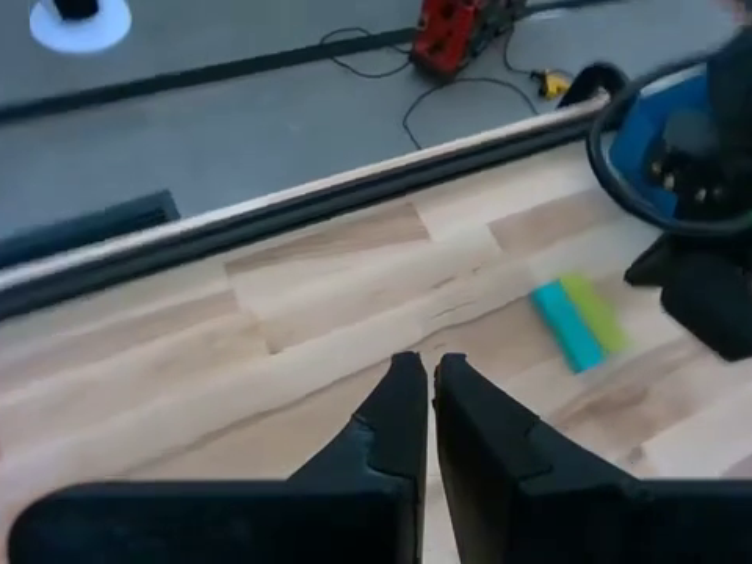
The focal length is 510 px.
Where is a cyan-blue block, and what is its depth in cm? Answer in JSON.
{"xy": [580, 347], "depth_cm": 40.4}
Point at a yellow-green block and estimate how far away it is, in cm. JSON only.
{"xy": [597, 315], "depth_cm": 41.9}
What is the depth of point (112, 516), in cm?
3.6
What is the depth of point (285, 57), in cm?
167.6
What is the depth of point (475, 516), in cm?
7.4
